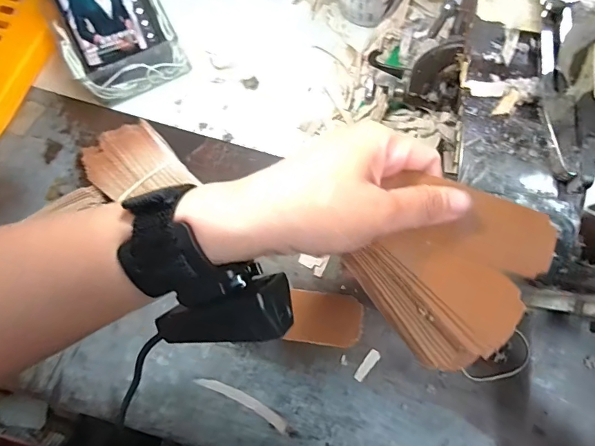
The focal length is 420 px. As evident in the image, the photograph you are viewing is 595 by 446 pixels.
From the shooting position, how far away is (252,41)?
0.434 meters

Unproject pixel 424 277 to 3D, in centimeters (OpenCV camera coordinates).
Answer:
(6.5, 2.7, 21.0)

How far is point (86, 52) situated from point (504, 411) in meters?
0.480

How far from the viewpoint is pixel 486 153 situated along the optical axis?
9.52 inches

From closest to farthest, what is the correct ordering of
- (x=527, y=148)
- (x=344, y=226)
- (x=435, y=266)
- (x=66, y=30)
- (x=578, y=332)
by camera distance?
(x=344, y=226)
(x=435, y=266)
(x=527, y=148)
(x=578, y=332)
(x=66, y=30)

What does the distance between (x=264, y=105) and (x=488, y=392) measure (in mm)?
330

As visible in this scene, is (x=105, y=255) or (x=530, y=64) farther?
(x=530, y=64)

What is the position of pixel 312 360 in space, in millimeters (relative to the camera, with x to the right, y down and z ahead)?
(15, 114, 364)

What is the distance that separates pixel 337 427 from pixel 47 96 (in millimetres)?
404

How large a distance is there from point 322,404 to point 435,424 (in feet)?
0.308

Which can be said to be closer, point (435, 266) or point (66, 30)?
point (435, 266)

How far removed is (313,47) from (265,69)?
53 millimetres

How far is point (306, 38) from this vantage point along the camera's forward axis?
43.0 cm

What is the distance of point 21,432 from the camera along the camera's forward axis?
91.3 centimetres

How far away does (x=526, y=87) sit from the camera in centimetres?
24.8

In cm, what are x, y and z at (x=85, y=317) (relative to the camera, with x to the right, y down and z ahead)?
(-10.3, 4.6, 22.7)

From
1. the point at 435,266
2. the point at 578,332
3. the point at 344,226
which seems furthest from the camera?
the point at 578,332

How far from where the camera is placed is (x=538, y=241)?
22.4 centimetres

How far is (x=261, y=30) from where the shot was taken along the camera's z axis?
0.437 m

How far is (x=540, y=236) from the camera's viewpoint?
224mm

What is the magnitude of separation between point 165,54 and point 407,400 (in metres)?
0.378

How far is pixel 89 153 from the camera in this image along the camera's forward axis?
0.380m
